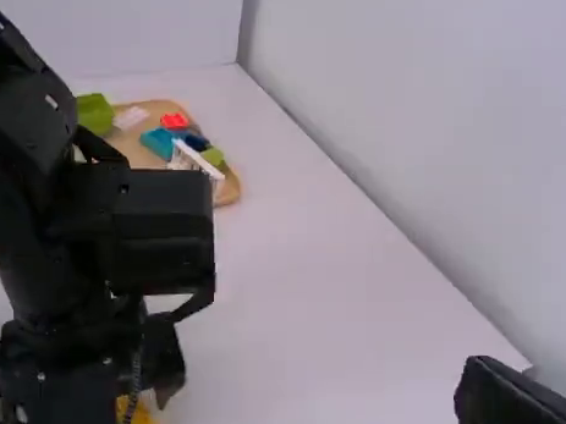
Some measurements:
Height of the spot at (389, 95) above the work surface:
13 centimeters
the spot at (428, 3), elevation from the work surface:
25 centimeters
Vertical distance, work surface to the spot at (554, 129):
20 centimeters
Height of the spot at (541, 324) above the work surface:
3 centimeters
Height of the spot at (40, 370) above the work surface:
13 centimeters
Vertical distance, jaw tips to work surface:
31 centimeters
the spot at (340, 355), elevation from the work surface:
0 centimeters
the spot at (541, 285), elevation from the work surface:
6 centimeters
